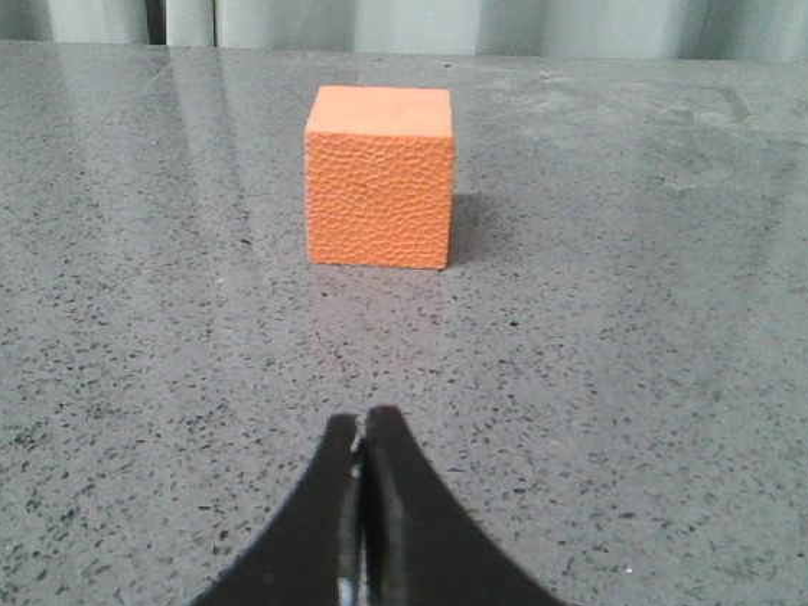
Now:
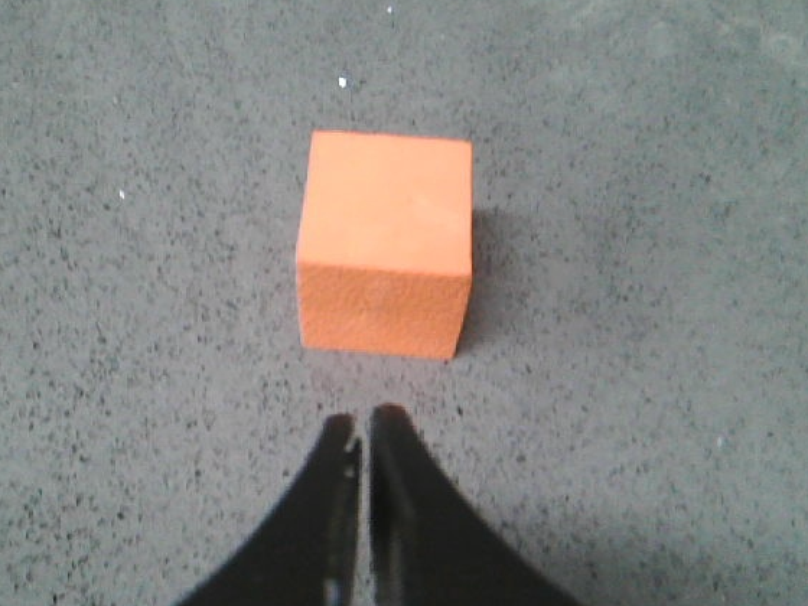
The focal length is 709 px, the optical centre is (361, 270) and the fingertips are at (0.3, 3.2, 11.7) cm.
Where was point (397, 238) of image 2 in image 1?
[390, 122]
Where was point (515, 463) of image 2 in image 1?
[509, 326]
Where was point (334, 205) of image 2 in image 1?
[337, 110]
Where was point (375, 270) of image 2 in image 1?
[372, 136]
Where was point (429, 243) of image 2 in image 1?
[416, 124]
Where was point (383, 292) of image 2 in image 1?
[379, 168]
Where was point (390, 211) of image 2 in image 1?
[384, 112]
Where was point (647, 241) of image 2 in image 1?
[614, 209]
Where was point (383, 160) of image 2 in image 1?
[378, 95]
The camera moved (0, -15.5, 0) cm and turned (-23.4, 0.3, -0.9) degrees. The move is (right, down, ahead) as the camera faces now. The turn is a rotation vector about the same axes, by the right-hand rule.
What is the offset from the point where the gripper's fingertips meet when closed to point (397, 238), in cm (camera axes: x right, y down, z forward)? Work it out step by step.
Match in image 1: (390, 122)
Lens distortion: small
Without the rotation = (390, 122) rotated by (23.4, -0.3, 0.9) degrees = (397, -229)
Disparity in y = -229 - 238 = -467 px
Pixels from centre = -229 - 270 = -499 px
Depth = (focal length · move down - pixels from centre · move ahead) / disparity = (709 · (-15.5) - (-499) · 0) / (-467) = (-10989.5 - 0) / (-467) = -10989.5 / (-467) = 23.5 cm
Right of the camera = (x - centre x) · depth / focal length = (397 - 361) · 23.5 / 709 = 1.2 cm
Down from the camera = (y - centre y) · depth / focal length = (238 - 270) · 23.5 / 709 = -1.1 cm
From the fingertips = (right, down, depth) - fingertips = (1.2, -1.1, 23.5) - (0.3, 3.2, 11.7) = (0.9, -4.3, 11.8) cm
Between the fingers? no
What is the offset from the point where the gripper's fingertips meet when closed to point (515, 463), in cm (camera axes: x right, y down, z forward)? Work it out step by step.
Match in image 1: (509, 326)
Lens distortion: small
Without the rotation = (509, 326) rotated by (23.4, -0.3, 0.9) degrees = (514, 30)
Disparity in y = 30 - 463 = -433 px
Pixels from centre = 30 - 270 = -240 px
Depth = (focal length · move down - pixels from centre · move ahead) / disparity = (709 · (-15.5) - (-240) · 0) / (-433) = (-10989.5 - 0) / (-433) = -10989.5 / (-433) = 25.4 cm
Right of the camera = (x - centre x) · depth / focal length = (515 - 361) · 25.4 / 709 = 5.5 cm
Down from the camera = (y - centre y) · depth / focal length = (463 - 270) · 25.4 / 709 = 6.9 cm
From the fingertips = (right, down, depth) - fingertips = (5.5, 6.9, 25.4) - (0.3, 3.2, 11.7) = (5.2, 3.7, 13.7) cm
Between the fingers? no
